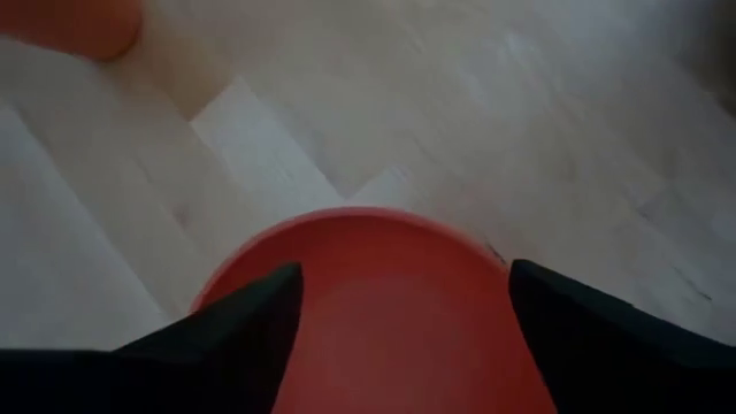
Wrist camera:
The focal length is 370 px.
Question: Estimate the true distance between the surface at column 168, row 120 and the red-orange bowl at column 380, row 300. [cm] Number only.
Answer: 17.1

Question: Let me know the depth of the red-orange bowl at column 380, row 300. [cm] Number only.
Answer: 20.6

Question: What distance is the surface at column 398, row 315 from the camera at? [cm] Number only.
Answer: 20.4

Question: In this picture, how far from the camera is the surface at column 452, row 390? [cm] Number only.
Answer: 19.8

Question: Is the surface at column 680, row 94 farther from the camera than the surface at column 168, row 120? Answer yes or no.
Answer: no

Question: How far away from the viewer does the surface at column 564, row 214 sit? [cm] Number only.
Answer: 20.0

Question: Camera distance of the surface at column 311, row 74? [cm] Number only.
Answer: 22.1

Question: what is distance of the surface at column 529, row 54 to the camera
[cm] Number only.
Answer: 20.5

